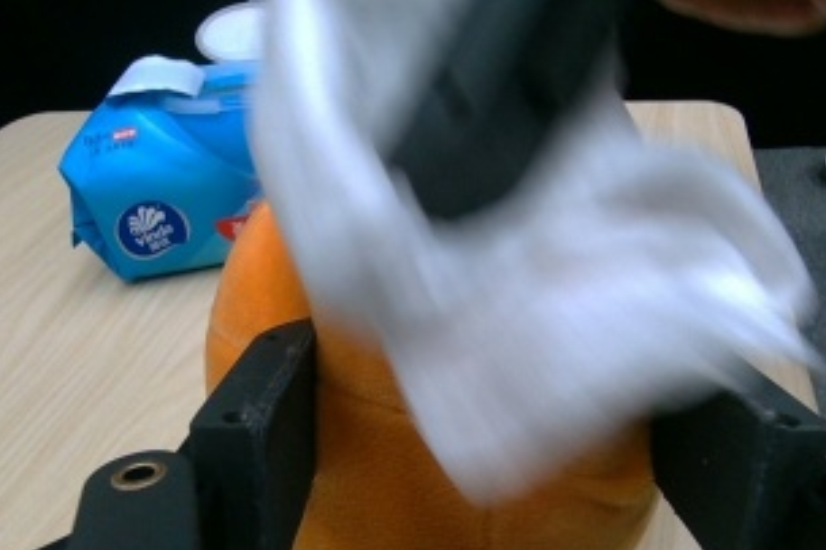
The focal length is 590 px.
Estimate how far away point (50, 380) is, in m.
0.266
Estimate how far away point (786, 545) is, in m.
0.073
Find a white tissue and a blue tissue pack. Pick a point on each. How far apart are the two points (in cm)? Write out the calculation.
White tissue: at (572, 310), depth ~ 7.3 cm
Blue tissue pack: at (158, 174), depth ~ 27.6 cm
Offset across the image ~ 16.0 cm
Depth offset = 27.6 - 7.3 = 20.3 cm
Distance = sqrt(offset across the image**2 + depth offset**2) = sqrt(16.0**2 + 20.3**2) = 25.8 cm
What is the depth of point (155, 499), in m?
0.061
